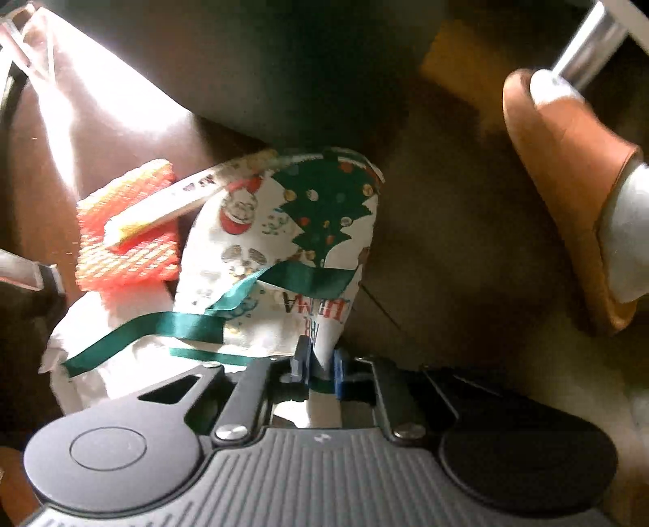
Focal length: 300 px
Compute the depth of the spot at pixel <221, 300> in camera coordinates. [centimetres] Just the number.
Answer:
17.5
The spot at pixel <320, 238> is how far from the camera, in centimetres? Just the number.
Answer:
17.6
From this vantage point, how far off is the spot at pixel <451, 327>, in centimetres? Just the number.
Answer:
19.0
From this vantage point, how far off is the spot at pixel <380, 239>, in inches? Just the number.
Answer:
8.0
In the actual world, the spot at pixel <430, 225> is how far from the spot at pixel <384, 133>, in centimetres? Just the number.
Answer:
8.3
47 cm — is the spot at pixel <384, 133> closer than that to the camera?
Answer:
yes
